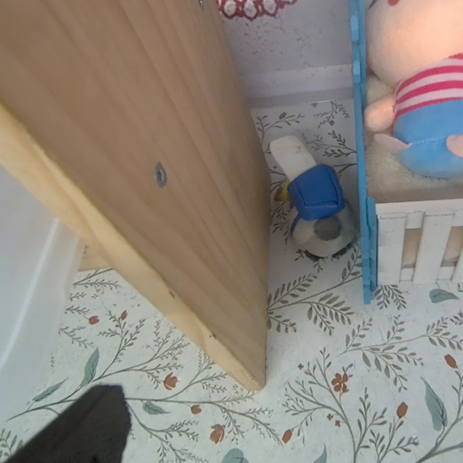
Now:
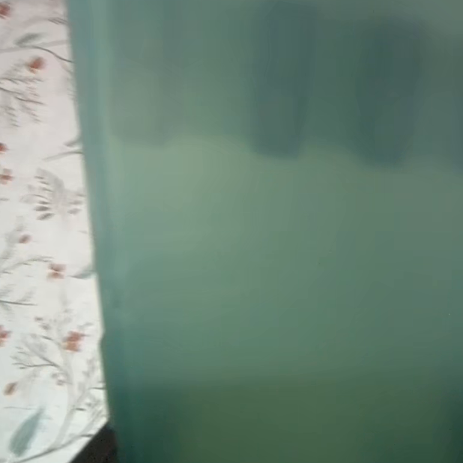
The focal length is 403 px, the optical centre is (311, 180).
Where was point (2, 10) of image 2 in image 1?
out of view
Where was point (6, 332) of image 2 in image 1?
out of view
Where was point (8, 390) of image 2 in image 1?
out of view
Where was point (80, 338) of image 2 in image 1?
out of view
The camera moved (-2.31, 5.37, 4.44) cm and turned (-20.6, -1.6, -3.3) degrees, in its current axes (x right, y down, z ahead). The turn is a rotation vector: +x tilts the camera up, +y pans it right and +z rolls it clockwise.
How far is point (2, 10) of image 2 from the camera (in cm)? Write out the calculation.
Match in image 1: out of view, so can't triangulate
Depth by eye ≈ 38.0 cm
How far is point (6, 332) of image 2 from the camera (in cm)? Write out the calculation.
Match in image 1: out of view, so can't triangulate
Depth by eye ≈ 28.8 cm
